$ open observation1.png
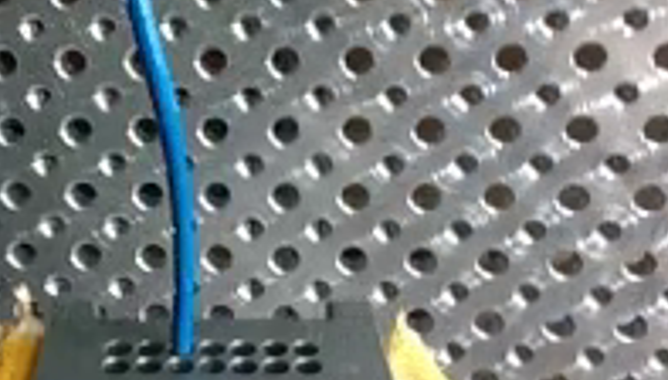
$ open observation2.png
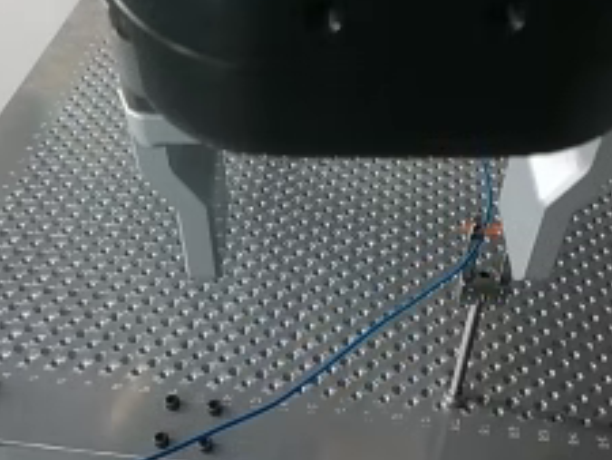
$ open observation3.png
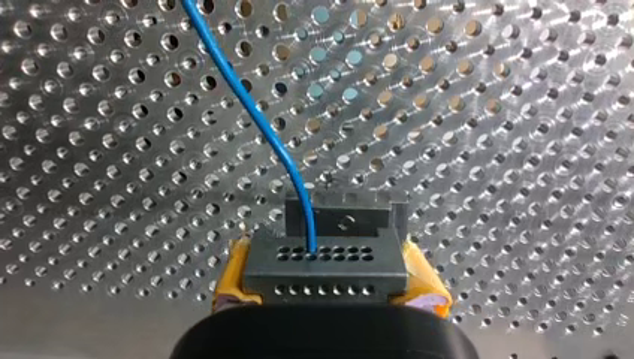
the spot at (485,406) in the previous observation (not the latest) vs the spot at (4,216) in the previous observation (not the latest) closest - the spot at (485,406) in the previous observation (not the latest)
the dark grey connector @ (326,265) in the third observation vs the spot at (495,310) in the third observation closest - the dark grey connector @ (326,265) in the third observation
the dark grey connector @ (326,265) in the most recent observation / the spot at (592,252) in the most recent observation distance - 24.1 centimetres
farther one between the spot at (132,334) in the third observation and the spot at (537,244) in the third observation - the spot at (132,334) in the third observation
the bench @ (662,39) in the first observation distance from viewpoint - 28.2 centimetres
